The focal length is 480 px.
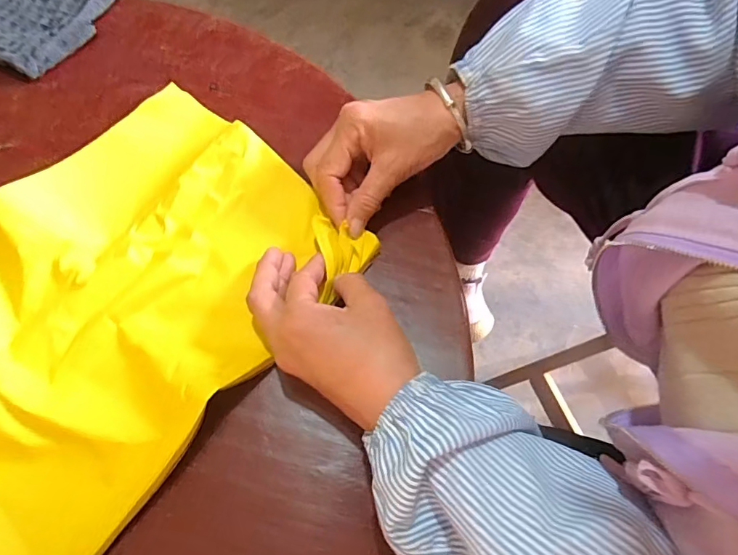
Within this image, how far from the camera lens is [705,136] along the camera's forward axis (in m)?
0.367

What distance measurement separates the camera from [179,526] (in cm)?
29.9

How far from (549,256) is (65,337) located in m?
0.859

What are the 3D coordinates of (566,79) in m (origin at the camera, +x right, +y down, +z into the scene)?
(0.133, -0.133, 0.329)

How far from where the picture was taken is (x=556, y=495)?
9.96 inches

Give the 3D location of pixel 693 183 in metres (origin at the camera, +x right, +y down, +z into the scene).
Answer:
(0.160, -0.046, 0.239)

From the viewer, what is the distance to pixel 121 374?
33.0 cm

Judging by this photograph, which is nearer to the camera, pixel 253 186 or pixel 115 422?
pixel 115 422

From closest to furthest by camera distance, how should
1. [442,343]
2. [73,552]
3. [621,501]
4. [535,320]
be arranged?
[621,501]
[73,552]
[442,343]
[535,320]

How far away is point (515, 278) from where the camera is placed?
94.0cm

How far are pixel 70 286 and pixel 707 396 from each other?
15.95 inches

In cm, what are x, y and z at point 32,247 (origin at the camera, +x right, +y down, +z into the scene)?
(-25.2, -2.2, 35.8)

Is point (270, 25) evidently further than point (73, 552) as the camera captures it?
Yes

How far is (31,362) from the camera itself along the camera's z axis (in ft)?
1.072

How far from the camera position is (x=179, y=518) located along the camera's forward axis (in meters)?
0.301

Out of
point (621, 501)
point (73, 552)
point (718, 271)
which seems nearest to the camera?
point (718, 271)

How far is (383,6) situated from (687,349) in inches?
51.04

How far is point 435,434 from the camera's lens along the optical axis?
24.3 cm

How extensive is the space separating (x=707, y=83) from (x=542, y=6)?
0.386 ft

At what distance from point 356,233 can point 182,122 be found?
186 millimetres

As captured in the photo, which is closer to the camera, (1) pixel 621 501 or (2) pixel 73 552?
(1) pixel 621 501

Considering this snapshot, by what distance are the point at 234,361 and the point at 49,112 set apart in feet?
1.014

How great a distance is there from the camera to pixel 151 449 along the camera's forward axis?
30.4 centimetres
